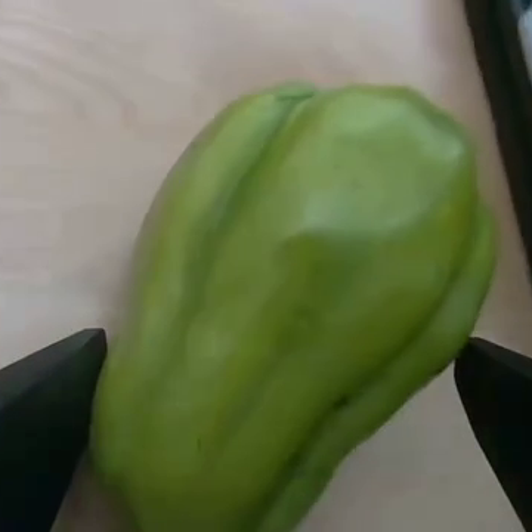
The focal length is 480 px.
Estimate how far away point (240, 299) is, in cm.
8.4
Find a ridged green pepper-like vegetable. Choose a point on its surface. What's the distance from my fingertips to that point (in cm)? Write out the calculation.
Where the fingertips would meet: pixel (288, 349), depth ≈ 10.9 cm
Ridged green pepper-like vegetable: pixel (315, 263), depth ≈ 8.4 cm
Forward = object depth − fingertip depth = 8.4 − 10.9 = -2.5 cm
Right of the fingertips ≈ 0.2 cm
Down from the fingertips ≈ -1.9 cm
Distance = √(forward² + right² + down²) = √((-2.5)² + 0.2² + (-1.9)²) = 3.1 cm
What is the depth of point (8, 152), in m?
0.12
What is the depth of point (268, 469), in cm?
8.5
